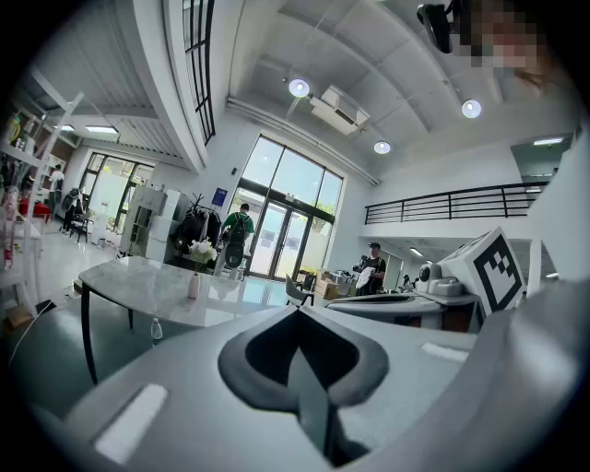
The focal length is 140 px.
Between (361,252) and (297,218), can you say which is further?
(361,252)

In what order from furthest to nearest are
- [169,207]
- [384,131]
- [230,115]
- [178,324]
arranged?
1. [384,131]
2. [230,115]
3. [169,207]
4. [178,324]

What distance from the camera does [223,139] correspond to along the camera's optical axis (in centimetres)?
334.4

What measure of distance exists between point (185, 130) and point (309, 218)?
403.7 centimetres

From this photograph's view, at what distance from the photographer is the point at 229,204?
11.558 feet

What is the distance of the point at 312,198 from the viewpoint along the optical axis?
15.722 feet

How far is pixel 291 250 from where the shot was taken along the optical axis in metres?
4.504

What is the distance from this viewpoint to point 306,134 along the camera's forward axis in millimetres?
3856

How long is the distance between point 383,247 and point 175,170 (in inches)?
313.60

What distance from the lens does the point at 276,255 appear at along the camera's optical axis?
4.285 m

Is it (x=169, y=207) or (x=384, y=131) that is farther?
(x=384, y=131)

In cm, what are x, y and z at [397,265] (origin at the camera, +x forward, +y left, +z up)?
(605.0, -504.1, -136.3)

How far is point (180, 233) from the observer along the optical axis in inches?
94.05

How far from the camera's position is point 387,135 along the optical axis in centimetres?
393.8

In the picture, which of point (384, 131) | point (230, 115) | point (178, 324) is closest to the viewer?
point (178, 324)

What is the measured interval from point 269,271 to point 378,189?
5204mm

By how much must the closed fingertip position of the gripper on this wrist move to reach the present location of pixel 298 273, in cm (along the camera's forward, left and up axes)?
(442.4, -2.5, -112.5)

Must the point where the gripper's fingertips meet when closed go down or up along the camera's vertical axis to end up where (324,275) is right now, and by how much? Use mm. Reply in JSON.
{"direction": "down", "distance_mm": 1120}

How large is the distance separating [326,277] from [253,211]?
3050 millimetres

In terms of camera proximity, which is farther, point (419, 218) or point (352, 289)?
point (352, 289)

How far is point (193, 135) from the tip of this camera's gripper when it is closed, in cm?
333.5

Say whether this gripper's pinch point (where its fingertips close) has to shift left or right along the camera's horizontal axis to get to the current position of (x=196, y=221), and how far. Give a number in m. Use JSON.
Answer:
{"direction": "left", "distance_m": 2.084}

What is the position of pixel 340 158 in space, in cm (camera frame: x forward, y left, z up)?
(451.8, -156.7, 289.3)

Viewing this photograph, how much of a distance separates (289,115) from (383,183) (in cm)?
424.7

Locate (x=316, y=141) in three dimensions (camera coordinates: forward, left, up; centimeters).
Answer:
(407.7, -64.6, 321.8)

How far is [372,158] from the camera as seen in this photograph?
5.166 meters

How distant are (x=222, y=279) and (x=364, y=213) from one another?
5586 millimetres
